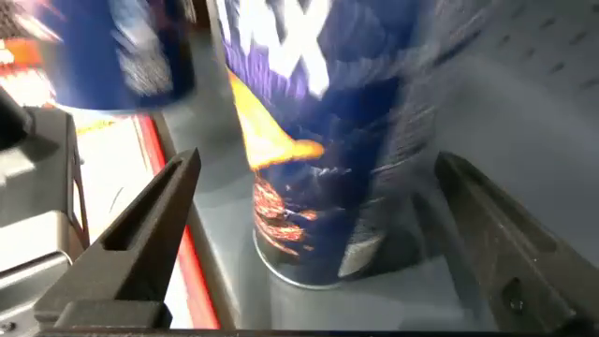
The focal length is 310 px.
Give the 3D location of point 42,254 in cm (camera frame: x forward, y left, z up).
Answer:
(32.8, 27.6, -9.3)

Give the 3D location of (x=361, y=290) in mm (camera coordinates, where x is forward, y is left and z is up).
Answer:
(162, -34, -65)

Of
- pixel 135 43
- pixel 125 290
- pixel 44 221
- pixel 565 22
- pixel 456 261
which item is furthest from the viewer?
pixel 44 221

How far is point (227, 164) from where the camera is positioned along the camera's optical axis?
212 mm

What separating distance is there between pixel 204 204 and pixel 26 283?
0.900ft

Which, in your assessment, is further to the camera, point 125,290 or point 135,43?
point 135,43

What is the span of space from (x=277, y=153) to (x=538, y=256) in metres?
0.073

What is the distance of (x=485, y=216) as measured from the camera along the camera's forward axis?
0.089m

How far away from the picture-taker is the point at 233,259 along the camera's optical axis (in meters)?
0.172

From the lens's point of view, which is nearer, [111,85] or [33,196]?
[111,85]

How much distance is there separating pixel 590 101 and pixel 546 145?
5.4cm

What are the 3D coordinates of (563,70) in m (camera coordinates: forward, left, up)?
(0.242, -0.212, 0.077)

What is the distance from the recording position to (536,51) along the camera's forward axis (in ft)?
0.840

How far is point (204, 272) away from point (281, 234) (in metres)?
0.070

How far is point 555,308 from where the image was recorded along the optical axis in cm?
6.5

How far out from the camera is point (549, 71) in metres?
0.249

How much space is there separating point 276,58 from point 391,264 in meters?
0.138

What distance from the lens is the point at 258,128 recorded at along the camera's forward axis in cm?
9.4

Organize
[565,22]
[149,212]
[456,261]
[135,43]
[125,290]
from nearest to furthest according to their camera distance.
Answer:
[125,290]
[149,212]
[135,43]
[456,261]
[565,22]

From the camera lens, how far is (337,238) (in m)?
0.121

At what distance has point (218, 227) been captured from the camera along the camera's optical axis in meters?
0.184

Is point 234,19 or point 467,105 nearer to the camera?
point 234,19

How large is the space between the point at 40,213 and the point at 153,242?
0.383m
